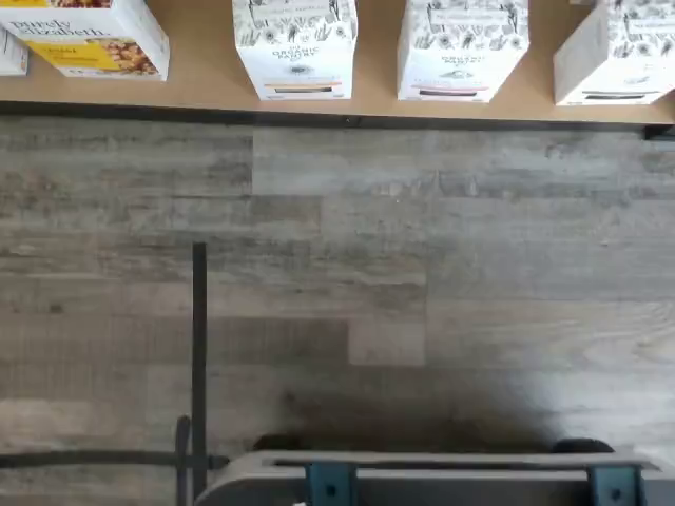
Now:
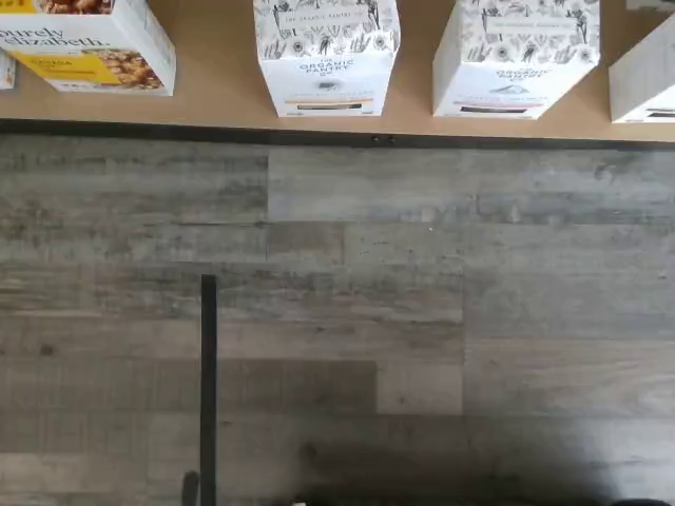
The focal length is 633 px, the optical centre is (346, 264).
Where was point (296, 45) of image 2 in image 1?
[268, 34]
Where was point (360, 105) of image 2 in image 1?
[330, 89]
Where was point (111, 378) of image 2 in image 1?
[112, 334]
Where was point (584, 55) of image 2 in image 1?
[515, 43]
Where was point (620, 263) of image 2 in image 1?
[567, 232]
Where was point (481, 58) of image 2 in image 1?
[426, 46]
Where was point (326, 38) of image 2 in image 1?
[293, 28]
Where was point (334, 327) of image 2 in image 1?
[311, 289]
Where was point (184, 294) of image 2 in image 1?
[177, 259]
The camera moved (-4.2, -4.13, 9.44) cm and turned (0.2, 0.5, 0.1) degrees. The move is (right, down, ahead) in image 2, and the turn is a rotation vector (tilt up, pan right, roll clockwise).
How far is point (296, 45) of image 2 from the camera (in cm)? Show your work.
In image 1: (268, 34)
Lens distortion: small
Without the rotation = (268, 34) rotated by (-0.2, -0.5, -0.1) degrees = (262, 36)
Parallax in x = 262 - 296 = -34 px
Pixels from centre = 262 - 346 = -84 px
Depth = (focal length · move right - pixels from centre · move ahead) / parallax = (633 · (-4.2) - (-84) · 9.44) / (-34) = (-2658.6 - (-792.96)) / (-34) = -1865.64 / (-34) = 54.9 cm
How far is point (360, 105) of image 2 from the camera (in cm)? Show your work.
In image 1: (330, 89)
Lens distortion: small
Without the rotation = (330, 89) rotated by (-0.2, -0.5, -0.1) degrees = (324, 91)
Parallax in x = 324 - 360 = -36 px
Pixels from centre = 324 - 346 = -22 px
Depth = (focal length · move right - pixels from centre · move ahead) / parallax = (633 · (-4.2) - (-22) · 9.44) / (-36) = (-2658.6 - (-207.68)) / (-36) = -2450.92 / (-36) = 68.1 cm
